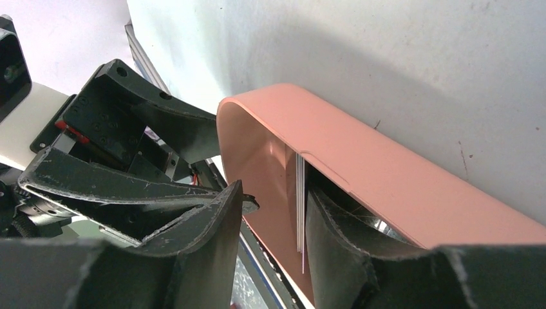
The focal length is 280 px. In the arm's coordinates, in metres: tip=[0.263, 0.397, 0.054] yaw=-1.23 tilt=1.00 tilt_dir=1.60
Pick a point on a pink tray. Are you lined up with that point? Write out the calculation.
Pink tray: at (386, 174)
Going straight down, the gripper lands at: (327, 160)
Gap right in the image ≈ 0.050 m
Gap up in the image ≈ 0.035 m, after correcting for the viewing angle (in raw pixels, the point is below the landing spot)
Image right, in the arm's axes = (cos(yaw), sin(yaw)) = (cos(-1.23), sin(-1.23)) = (0.334, -0.942)
Image up, in the arm's axes = (-sin(yaw), cos(yaw)) = (0.942, 0.334)
Move = gap right × image right + gap up × image up = 0.050 × (0.334, -0.942) + 0.035 × (0.942, 0.334) = (0.050, -0.035) m
New position = tip + move = (0.263, 0.397) + (0.050, -0.035) = (0.313, 0.362) m
Length of the move = √(0.050² + (-0.035)²) = 0.061 m
Lined up (within 0.02 m)? 0.061 ≥ 0.02, so no
